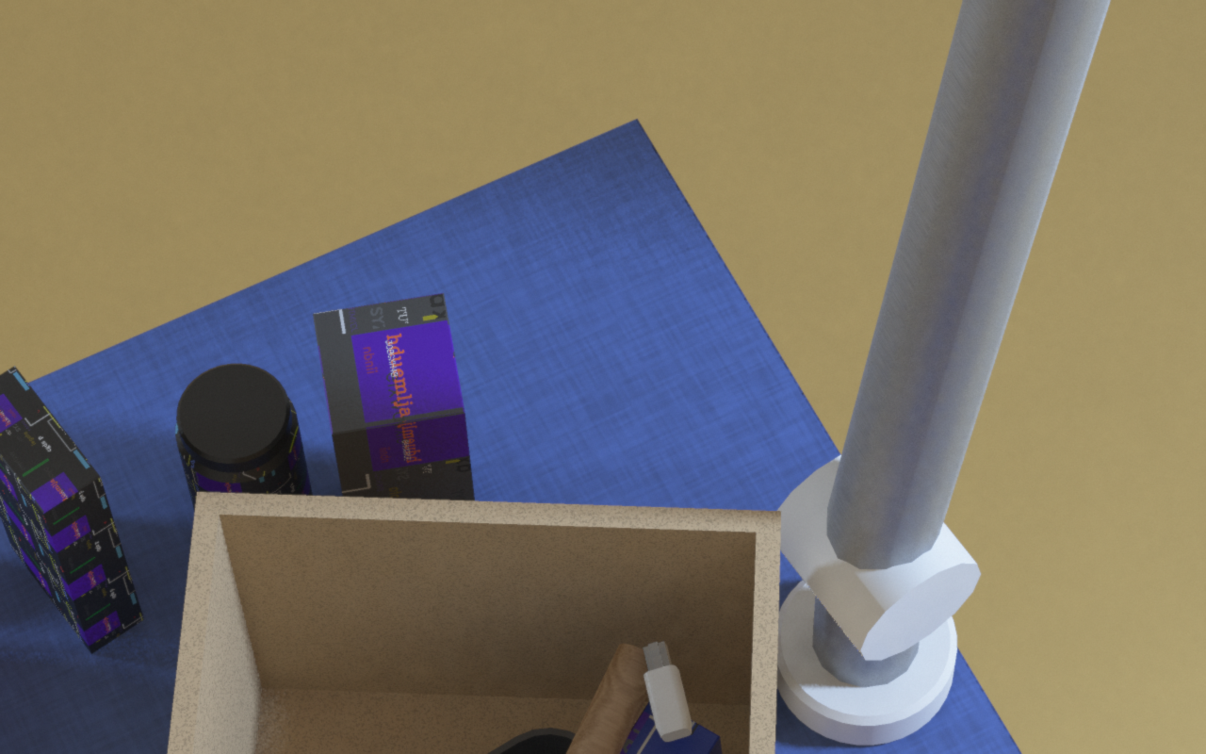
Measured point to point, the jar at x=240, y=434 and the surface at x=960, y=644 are 1.13 m apart.
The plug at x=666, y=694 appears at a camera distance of 1.88 m.
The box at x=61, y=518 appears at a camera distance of 1.94 m.
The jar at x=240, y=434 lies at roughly 2.01 m from the camera.
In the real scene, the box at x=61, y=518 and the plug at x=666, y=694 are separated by 0.34 m, point to point.
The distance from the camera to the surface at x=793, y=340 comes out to 3.15 m.
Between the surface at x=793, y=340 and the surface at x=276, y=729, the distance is 1.17 m.
